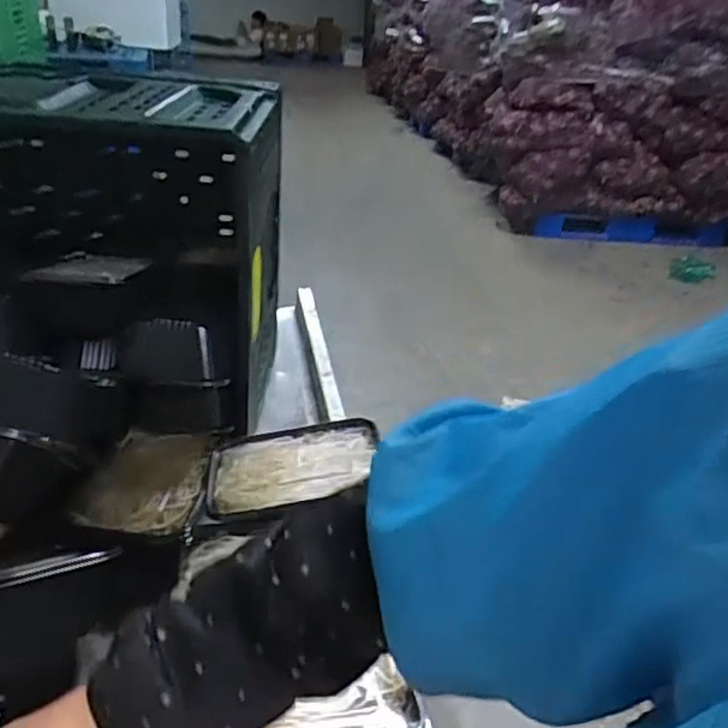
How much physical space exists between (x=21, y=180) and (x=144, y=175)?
0.625 ft

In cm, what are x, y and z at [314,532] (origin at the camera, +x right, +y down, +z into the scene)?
(-3.0, 10.2, 41.9)

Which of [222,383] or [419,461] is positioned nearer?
[419,461]

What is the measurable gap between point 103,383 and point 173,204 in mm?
400

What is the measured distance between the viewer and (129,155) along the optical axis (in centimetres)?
99.7

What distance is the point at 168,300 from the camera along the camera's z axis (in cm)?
85.1

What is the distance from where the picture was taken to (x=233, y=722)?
406 millimetres

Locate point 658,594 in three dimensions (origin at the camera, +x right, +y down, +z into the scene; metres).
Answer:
(0.098, 0.076, 0.230)

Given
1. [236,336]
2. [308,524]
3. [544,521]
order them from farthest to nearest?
[236,336] > [308,524] > [544,521]

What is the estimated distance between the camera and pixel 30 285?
779 millimetres

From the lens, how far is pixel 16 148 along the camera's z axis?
0.99m

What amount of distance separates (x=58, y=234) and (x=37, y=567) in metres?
0.67

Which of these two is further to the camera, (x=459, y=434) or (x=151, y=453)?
(x=151, y=453)

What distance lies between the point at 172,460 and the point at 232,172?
451 millimetres

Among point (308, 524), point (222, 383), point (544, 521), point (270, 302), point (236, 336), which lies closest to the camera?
point (544, 521)

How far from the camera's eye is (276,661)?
0.41 m

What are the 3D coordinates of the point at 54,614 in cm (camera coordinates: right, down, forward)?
(-25.9, 21.0, 58.1)

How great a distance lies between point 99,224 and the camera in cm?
108.1

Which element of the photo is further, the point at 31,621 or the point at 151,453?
the point at 151,453

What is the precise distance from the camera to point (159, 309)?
84.2 centimetres

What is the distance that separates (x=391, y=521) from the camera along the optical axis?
0.36m

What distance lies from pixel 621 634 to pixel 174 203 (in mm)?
959

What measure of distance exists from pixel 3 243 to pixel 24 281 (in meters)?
0.33
